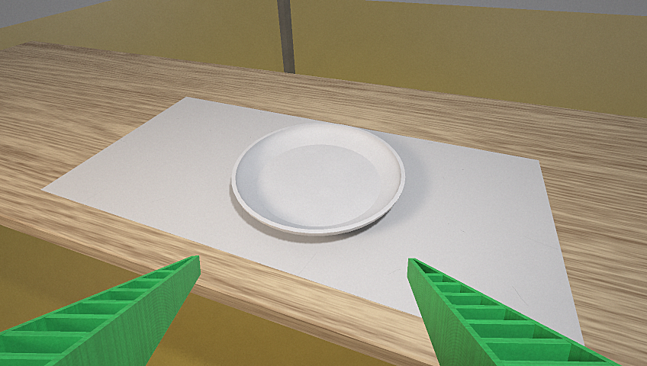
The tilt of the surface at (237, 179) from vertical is 32°.
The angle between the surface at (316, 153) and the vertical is 90°.
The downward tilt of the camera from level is 41°.
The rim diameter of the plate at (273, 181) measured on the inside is 8 inches.
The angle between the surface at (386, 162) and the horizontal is 39°.
